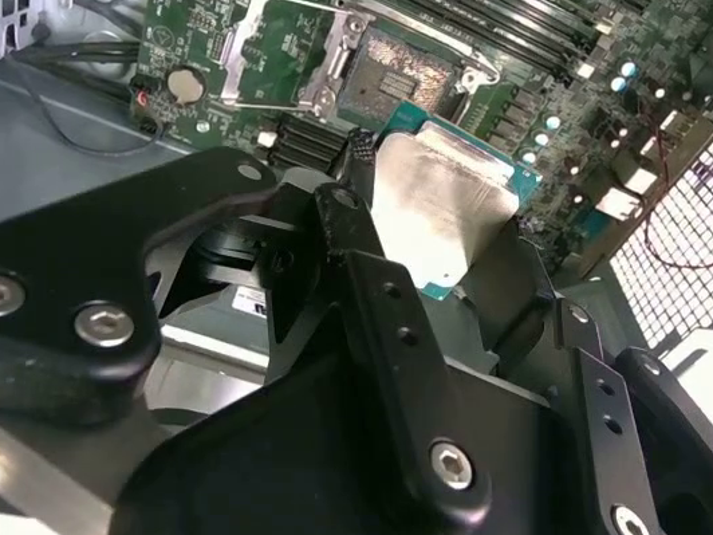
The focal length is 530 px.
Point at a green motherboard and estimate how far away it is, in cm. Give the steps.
Pixel: (542, 31)
Endpoints: (145, 91), (689, 91)
Span in pixels = 689 − 145 = 544 px
Physical span ≈ 31.6 cm
Distance from the camera = focal length × physical span / span in pixels = 530 × 31.6 / 544 = 30.8 cm
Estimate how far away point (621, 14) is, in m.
0.282
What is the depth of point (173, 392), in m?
0.389
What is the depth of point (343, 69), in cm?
30.1
